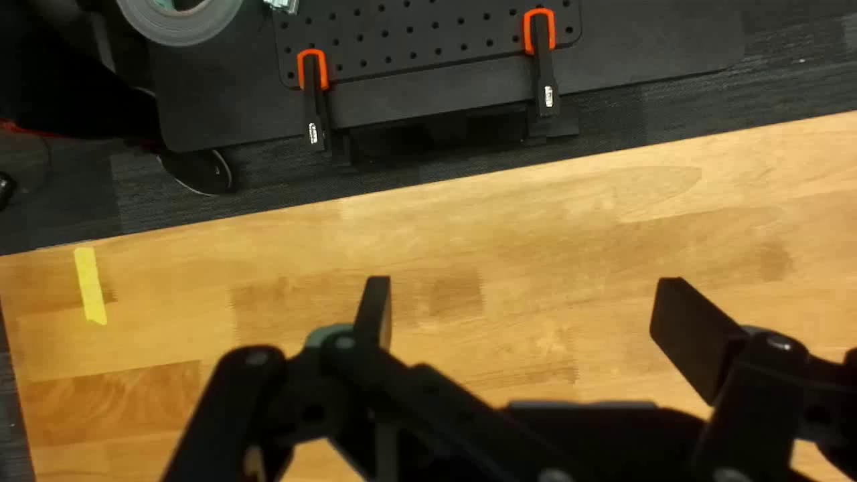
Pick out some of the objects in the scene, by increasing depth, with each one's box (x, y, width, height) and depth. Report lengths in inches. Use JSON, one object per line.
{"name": "orange black clamp", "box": [523, 8, 37, 111], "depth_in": 19.1}
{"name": "orange black clamp", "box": [297, 49, 35, 102], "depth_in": 20.5}
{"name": "black perforated board", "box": [274, 0, 308, 88], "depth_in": 20.7}
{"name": "yellow tape strip", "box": [74, 247, 33, 78], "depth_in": 21.8}
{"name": "black shoe", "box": [0, 171, 17, 40], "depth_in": 53.8}

